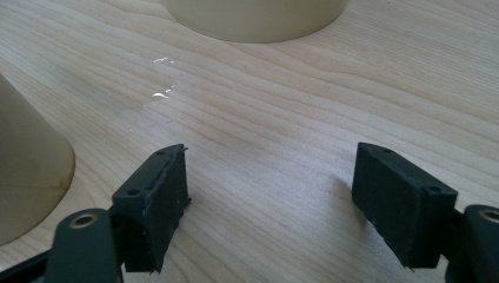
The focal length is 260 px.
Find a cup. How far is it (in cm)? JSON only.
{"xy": [241, 20], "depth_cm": 14.1}
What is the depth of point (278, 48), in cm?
15.0
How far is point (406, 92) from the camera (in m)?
0.13
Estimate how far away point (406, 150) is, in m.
0.12
